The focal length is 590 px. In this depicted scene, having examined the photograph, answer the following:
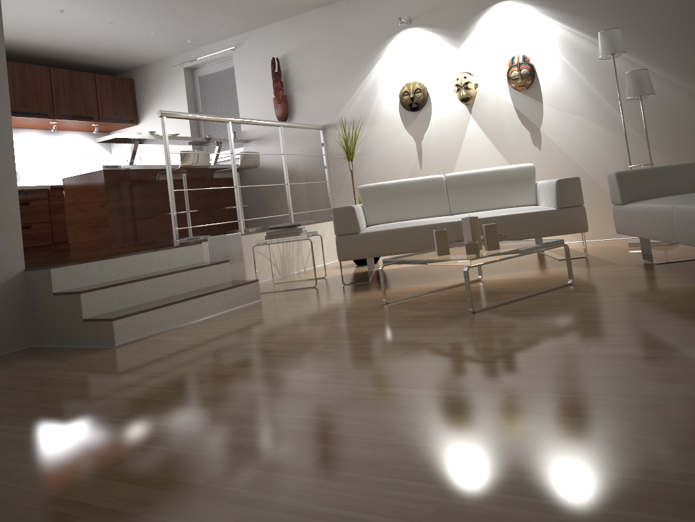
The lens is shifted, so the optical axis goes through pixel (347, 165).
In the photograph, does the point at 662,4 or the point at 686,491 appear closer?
the point at 686,491

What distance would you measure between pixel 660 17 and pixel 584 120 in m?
1.02

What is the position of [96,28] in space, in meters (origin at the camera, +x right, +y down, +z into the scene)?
(-2.69, -1.47, 6.36)

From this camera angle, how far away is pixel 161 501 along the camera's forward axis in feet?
4.19

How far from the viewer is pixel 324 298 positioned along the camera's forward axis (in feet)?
12.7

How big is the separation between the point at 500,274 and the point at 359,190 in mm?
1466

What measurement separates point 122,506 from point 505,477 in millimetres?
814

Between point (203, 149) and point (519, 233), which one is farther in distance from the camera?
point (203, 149)

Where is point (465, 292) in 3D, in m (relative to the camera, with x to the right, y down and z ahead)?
(0.68, 0.73, 3.42)

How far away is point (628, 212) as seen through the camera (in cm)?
348

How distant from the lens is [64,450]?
5.49 feet

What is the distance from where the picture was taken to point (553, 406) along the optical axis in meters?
1.53

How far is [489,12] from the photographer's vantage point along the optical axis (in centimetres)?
564

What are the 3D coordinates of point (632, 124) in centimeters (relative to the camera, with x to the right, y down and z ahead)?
(241, -35, 502)

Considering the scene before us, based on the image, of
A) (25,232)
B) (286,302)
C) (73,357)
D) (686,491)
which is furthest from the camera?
(25,232)

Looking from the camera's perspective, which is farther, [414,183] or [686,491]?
[414,183]

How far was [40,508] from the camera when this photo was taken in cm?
132

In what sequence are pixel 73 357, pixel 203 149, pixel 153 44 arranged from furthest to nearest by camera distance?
1. pixel 203 149
2. pixel 153 44
3. pixel 73 357

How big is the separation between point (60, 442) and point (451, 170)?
458cm

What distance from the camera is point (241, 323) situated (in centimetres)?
333

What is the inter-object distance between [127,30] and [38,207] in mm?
2255

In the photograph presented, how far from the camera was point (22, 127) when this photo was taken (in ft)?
24.0

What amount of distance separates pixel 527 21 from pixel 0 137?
4.34 metres
